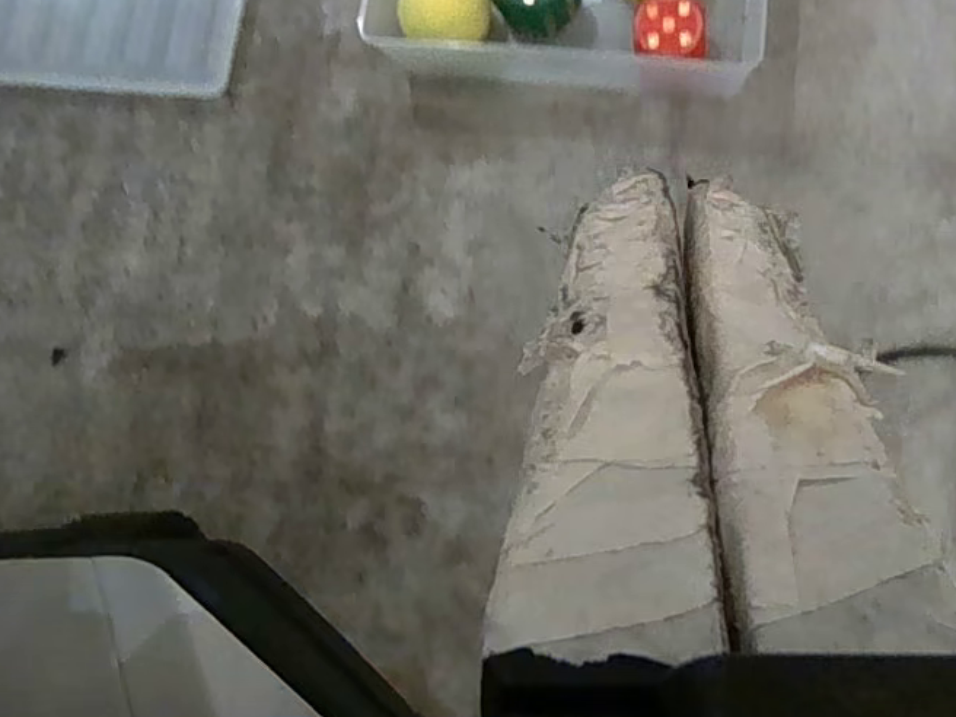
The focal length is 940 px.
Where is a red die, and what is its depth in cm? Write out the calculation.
Position in the image: (668, 22)
Edges: (634, 24), (706, 24)
Size in the image = 706 - 634 = 72 px
True size ≈ 4.7 cm
Distance = focal length × true size / size in the image = 940 × 4.7 / 72 = 61.4 cm
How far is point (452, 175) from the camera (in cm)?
66.3
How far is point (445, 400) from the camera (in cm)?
63.2
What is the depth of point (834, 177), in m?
0.643
